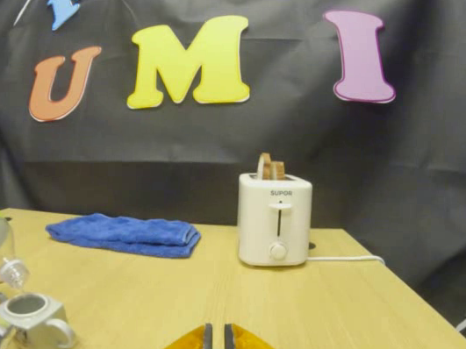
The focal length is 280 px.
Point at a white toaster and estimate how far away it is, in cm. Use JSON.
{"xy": [275, 219], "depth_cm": 46.0}
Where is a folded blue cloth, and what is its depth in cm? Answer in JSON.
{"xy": [124, 234], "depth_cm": 57.1}
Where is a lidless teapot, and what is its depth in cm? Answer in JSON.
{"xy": [32, 324], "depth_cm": 18.0}
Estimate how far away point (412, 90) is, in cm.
51.9
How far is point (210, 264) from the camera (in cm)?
50.1
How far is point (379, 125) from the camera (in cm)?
57.4
